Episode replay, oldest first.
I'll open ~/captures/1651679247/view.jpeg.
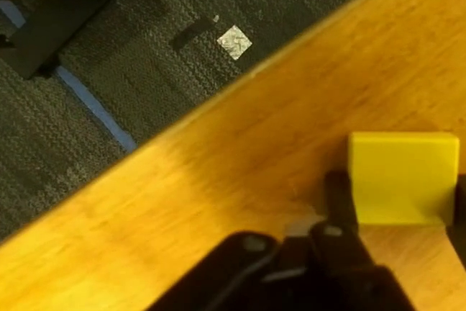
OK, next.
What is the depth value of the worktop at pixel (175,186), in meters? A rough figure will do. I'd say 0.17m.
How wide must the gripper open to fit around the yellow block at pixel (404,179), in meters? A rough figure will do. 0.03m, roughly.
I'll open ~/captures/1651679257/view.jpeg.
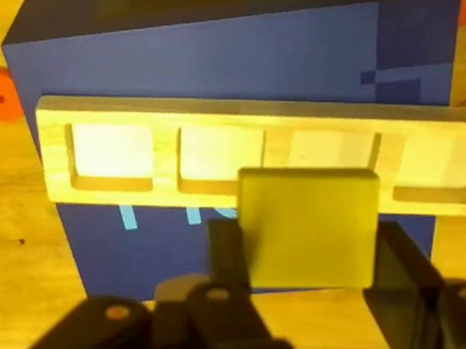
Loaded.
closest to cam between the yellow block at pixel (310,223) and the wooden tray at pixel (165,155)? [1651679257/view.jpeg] The yellow block is closest.
